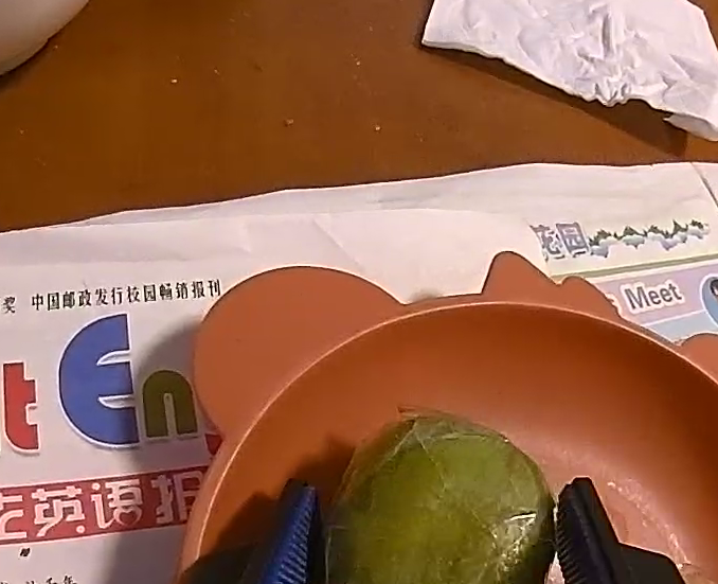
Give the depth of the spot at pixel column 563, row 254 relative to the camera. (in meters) 0.195 m
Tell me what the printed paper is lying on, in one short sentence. The printed paper is lying on a brown table.
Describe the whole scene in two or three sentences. A green fruit that looks wrapped in clear plastic sits in an orange-brown dish with an ear-like rim, between two dark gripper fingers. The dish rests on a colorful newspaper printed with Chinese and English text, spread over a brown table. A crumpled white tissue lies near the top right, and part of a white object shows at the top left.
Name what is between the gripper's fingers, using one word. Fruit
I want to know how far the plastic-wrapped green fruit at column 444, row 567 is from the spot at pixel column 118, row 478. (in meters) 0.073 m
